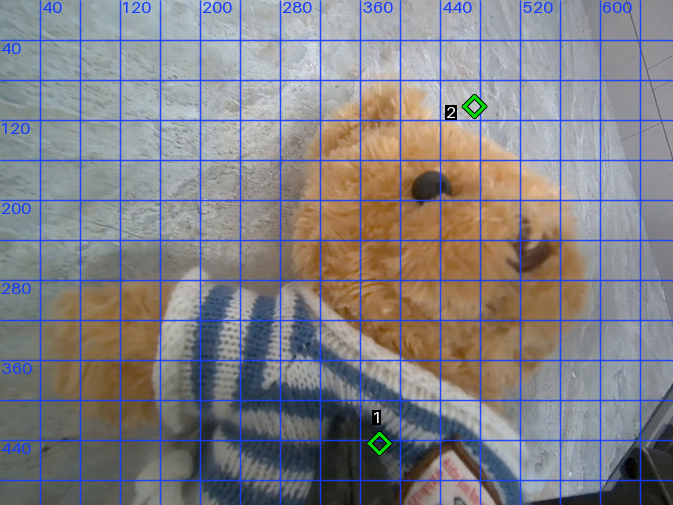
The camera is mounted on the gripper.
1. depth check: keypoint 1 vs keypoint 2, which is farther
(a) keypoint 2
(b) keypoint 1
(a) keypoint 2
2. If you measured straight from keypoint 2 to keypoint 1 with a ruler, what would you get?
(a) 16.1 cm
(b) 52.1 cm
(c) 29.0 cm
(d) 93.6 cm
(c) 29.0 cm
